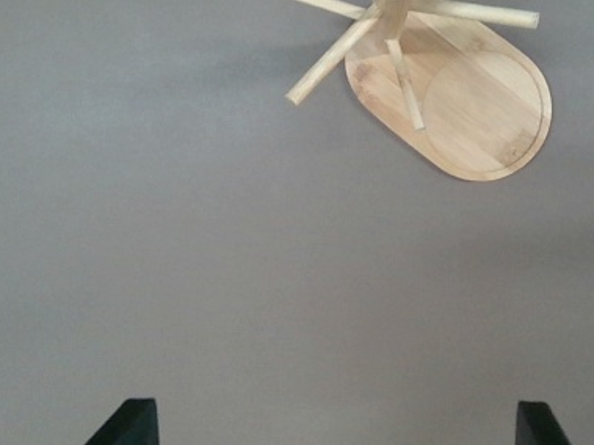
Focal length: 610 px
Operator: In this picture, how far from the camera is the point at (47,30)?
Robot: 63 cm
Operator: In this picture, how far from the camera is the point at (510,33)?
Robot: 57 cm
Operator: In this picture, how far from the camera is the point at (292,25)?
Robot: 60 cm
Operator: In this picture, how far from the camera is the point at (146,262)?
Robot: 66 cm
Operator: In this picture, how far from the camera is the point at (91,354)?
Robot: 69 cm
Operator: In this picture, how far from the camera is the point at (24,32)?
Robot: 64 cm
